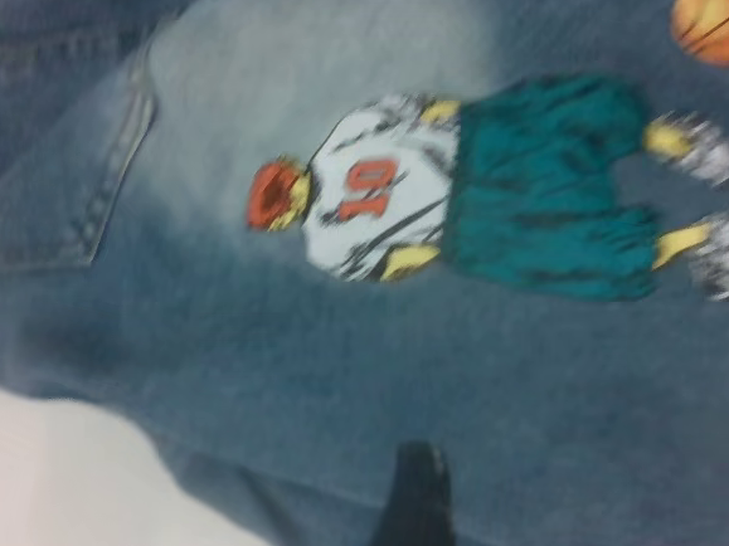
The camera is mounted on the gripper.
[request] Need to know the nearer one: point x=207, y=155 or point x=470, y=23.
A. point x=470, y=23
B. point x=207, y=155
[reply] A. point x=470, y=23
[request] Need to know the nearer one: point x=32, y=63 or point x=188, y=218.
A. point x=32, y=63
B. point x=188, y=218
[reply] B. point x=188, y=218
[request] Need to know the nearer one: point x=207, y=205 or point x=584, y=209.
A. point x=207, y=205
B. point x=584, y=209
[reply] B. point x=584, y=209
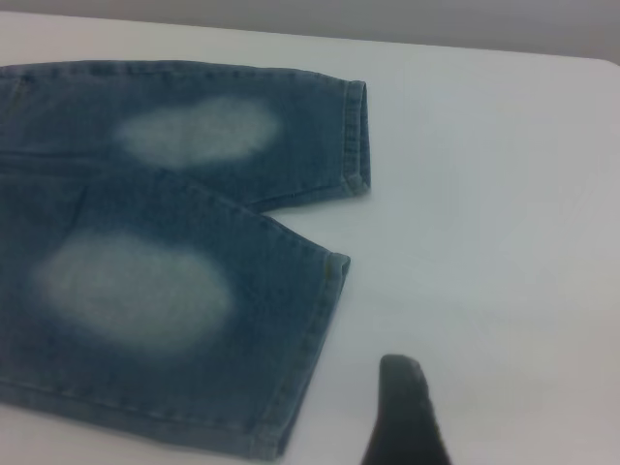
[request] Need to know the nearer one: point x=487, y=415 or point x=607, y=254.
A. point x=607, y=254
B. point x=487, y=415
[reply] B. point x=487, y=415
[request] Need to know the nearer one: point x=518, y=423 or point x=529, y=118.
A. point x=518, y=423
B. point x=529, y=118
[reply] A. point x=518, y=423
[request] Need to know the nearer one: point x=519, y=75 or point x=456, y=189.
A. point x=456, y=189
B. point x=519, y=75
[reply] A. point x=456, y=189
